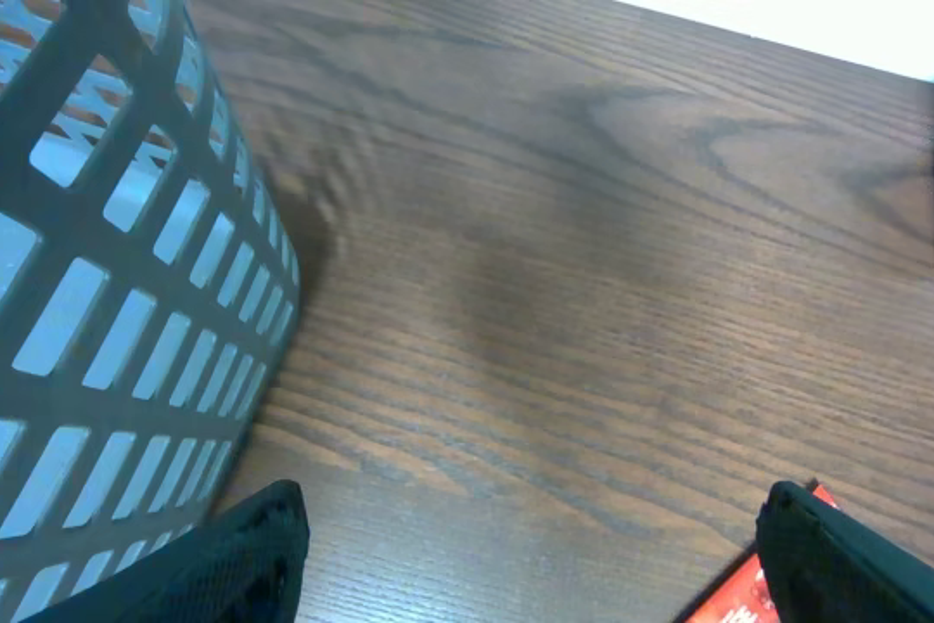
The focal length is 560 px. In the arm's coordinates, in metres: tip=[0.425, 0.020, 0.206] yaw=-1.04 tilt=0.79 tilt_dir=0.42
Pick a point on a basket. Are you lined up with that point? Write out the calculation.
Basket: at (139, 262)
Going straight down, the gripper lands at: (486, 503)
Error right in the picture ≈ -0.096 m
Error up in the picture ≈ 0.059 m
Picture right, in the arm's axes = (cos(yaw), sin(yaw)) = (cos(-1.04), sin(-1.04)) = (0.506, -0.862)
Picture up, in the arm's axes = (-sin(yaw), cos(yaw)) = (0.862, 0.506)
Move = error right × picture right + error up × picture up = -0.096 × (0.506, -0.862) + 0.059 × (0.862, 0.506) = (0.002, 0.113) m
Target = tip + move = (0.425, 0.020) + (0.002, 0.113) = (0.427, 0.133) m
Distance to move = √(0.002² + 0.113²) = 0.113 m
Lined up (within 0.02 m)? 0.113 ≥ 0.02, so no
